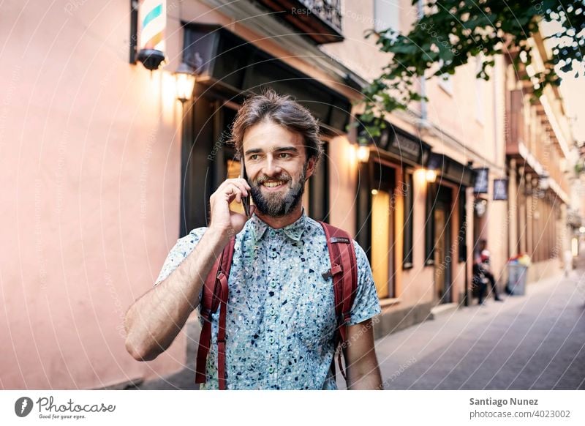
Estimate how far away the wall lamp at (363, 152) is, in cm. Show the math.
Endpoints: (363, 143), (363, 162)
Physical size: about 13.5 cm
Size in pixels = 162 - 143 = 19 px
Focal length: about 550 px
Distance = focal length * physical size / size in pixels = 550 * 13.5 / 19 = 390.8 cm
